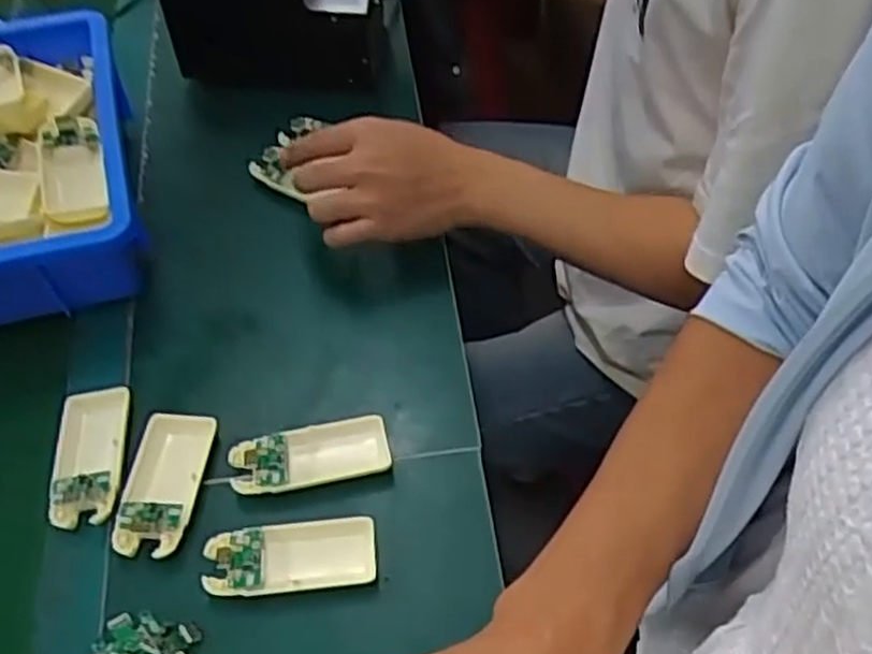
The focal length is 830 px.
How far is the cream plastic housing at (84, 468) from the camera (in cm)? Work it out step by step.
Edges: (94, 390), (75, 530)
Real span ≈ 9.7 cm
Span in pixels = sqrt((94 - 75)^2 + (530 - 390)^2) = 141 px
Distance = focal length * real span / span in pixels = 830 * 9.7 / 141 = 57.1 cm
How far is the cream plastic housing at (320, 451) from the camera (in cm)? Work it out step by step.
Edges: (229, 480), (390, 448)
Real span ≈ 11.4 cm
Span in pixels = sqrt((390 - 229)^2 + (480 - 448)^2) = 164 px
Distance = focal length * real span / span in pixels = 830 * 11.4 / 164 = 57.7 cm
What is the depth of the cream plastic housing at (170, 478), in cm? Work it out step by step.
Edges: (176, 414), (133, 558)
Real span ≈ 10.1 cm
Span in pixels = sqrt((176 - 133)^2 + (558 - 414)^2) = 150 px
Distance = focal length * real span / span in pixels = 830 * 10.1 / 150 = 55.9 cm
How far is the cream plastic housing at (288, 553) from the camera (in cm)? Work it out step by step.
Edges: (201, 576), (377, 558)
Real span ≈ 11.3 cm
Span in pixels = sqrt((377 - 201)^2 + (576 - 558)^2) = 177 px
Distance = focal length * real span / span in pixels = 830 * 11.3 / 177 = 53.0 cm
